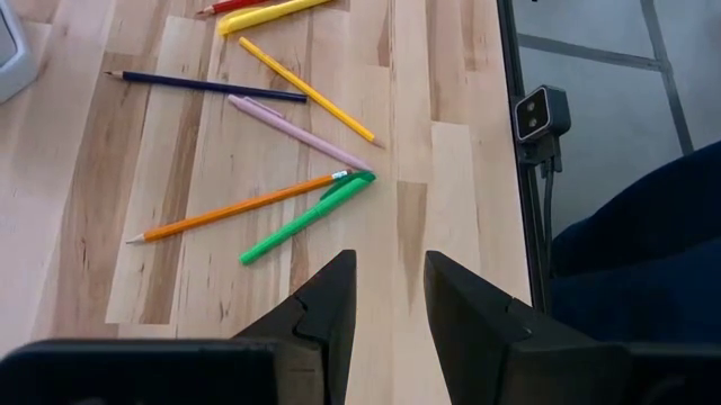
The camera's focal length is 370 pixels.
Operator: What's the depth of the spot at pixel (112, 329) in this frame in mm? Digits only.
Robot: 271
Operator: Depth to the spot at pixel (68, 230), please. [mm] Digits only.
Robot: 281
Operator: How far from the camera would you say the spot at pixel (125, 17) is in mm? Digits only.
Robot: 338
